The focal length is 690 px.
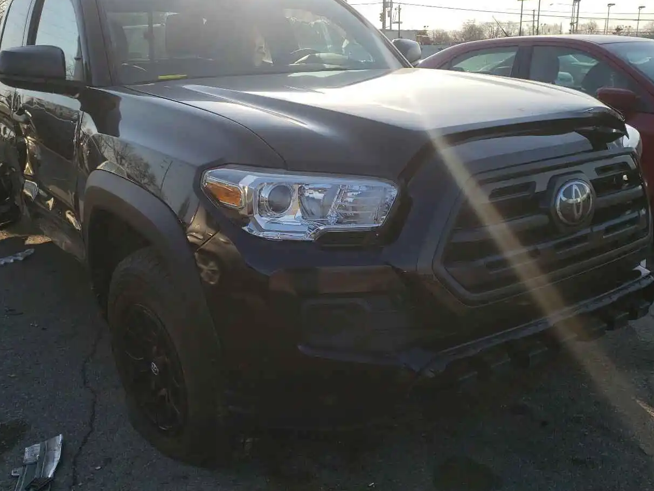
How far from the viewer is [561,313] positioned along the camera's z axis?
2.33m

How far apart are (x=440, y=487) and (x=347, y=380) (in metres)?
0.77

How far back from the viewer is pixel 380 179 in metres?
2.08

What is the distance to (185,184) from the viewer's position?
2238 millimetres

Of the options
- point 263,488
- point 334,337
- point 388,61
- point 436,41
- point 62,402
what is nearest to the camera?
point 334,337

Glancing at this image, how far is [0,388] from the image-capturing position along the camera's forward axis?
11.0 feet

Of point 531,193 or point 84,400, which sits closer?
point 531,193

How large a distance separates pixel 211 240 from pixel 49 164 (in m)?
1.72

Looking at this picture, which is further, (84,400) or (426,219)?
(84,400)

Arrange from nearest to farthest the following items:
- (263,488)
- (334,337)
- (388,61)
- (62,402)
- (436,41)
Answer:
(334,337) < (263,488) < (62,402) < (388,61) < (436,41)

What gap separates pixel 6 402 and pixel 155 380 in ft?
3.33

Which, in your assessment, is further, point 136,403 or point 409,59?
point 409,59

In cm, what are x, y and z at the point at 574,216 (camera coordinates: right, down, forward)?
(84, -10, 233)

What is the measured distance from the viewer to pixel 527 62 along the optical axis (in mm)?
5857

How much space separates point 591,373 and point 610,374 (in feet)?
0.29

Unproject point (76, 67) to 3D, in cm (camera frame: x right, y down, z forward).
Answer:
(-117, -83, 322)

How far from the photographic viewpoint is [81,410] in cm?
313

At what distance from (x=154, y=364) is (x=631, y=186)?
1.96 metres

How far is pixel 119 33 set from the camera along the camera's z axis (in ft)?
10.5

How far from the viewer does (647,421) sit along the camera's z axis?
292cm

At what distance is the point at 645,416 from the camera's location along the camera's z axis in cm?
296

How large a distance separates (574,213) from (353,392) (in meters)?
0.97

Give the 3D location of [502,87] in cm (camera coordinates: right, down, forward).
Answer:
(76, -69, 297)
